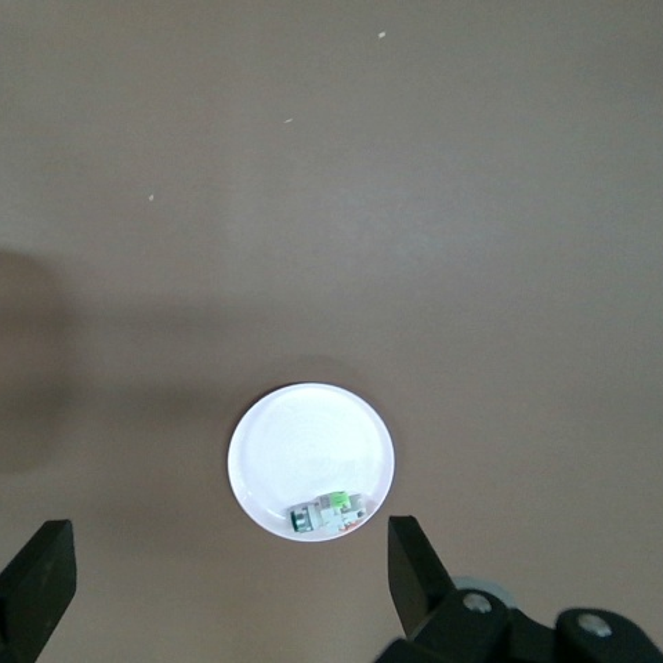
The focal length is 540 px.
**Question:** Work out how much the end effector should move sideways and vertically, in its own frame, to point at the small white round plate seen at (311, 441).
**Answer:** 6.5 cm right, 11.2 cm down

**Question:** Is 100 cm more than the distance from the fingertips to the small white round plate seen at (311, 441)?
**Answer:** yes

